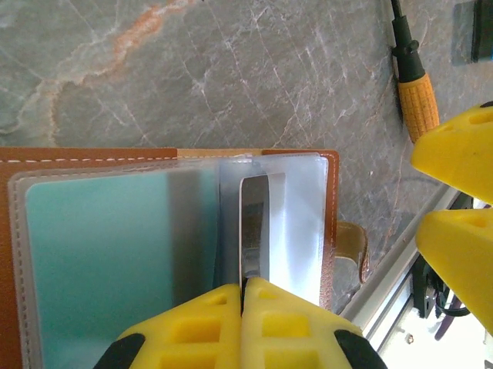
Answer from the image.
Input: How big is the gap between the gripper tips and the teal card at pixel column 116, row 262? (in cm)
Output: about 4.0 centimetres
